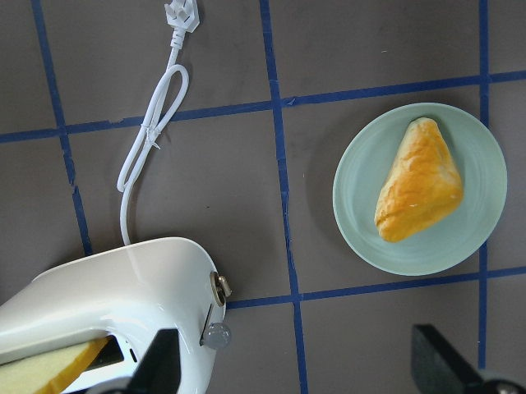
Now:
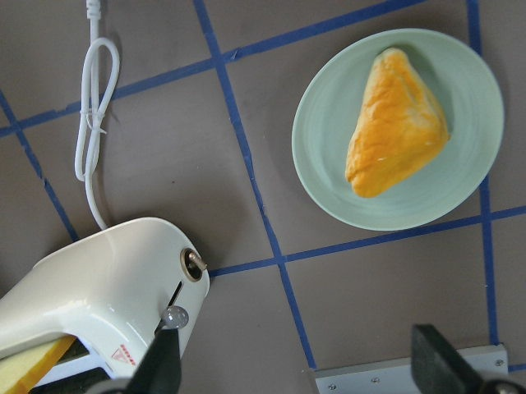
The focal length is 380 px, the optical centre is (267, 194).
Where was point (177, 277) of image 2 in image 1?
[209, 297]
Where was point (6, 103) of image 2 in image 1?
[61, 107]
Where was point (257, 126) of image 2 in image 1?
[299, 166]
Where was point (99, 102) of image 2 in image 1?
[159, 120]
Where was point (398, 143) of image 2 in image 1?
[428, 193]
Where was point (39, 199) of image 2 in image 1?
[63, 206]
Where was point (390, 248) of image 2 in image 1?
[399, 296]
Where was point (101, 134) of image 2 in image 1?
[152, 149]
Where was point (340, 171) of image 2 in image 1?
[367, 216]
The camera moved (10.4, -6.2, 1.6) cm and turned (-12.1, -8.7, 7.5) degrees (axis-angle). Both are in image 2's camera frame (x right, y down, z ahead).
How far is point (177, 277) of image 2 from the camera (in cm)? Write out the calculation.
Match in image 1: (209, 297)
Lens distortion: small
Without the rotation = (209, 297) rotated by (12.1, 8.7, -7.5) degrees = (276, 217)
Shift in x = 276 − 177 = 99 px
Pixels from centre = 276 − 267 = 9 px
Depth = (focal length × move right − pixels from centre × move ahead) ÷ shift = (380 × 10.4 − 9 × 1.6) ÷ 99 = (3952 − 14.4) ÷ 99 = 3937.6 ÷ 99 = 39.8 cm
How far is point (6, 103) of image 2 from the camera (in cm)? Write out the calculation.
Match in image 1: (61, 107)
Lens distortion: small
Without the rotation = (61, 107) rotated by (12.1, 8.7, -7.5) degrees = (106, 51)
Shift in x = 106 − 6 = 100 px
Pixels from centre = 106 − 267 = -161 px
Depth = (focal length × move right − pixels from centre × move ahead) ÷ shift = (380 × 10.4 − (-161) × 1.6) ÷ 100 = (3952 − (-257.6)) ÷ 100 = 4209.6 ÷ 100 = 42.1 cm
